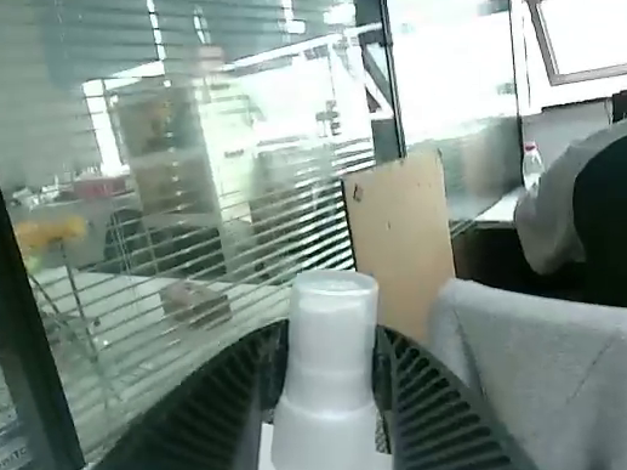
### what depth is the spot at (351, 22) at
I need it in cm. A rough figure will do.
131

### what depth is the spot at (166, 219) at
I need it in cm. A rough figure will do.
90

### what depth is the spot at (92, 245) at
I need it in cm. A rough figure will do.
80

